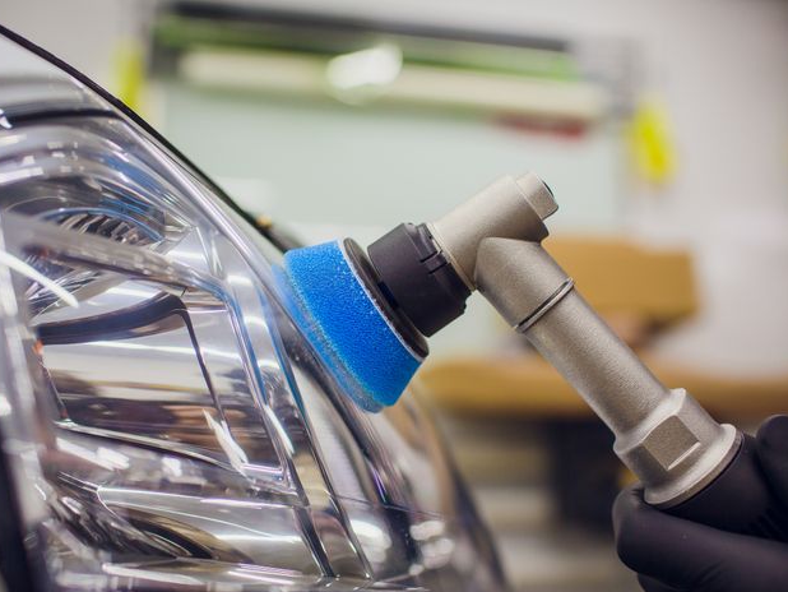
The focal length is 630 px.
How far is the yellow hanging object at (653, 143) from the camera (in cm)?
155.5
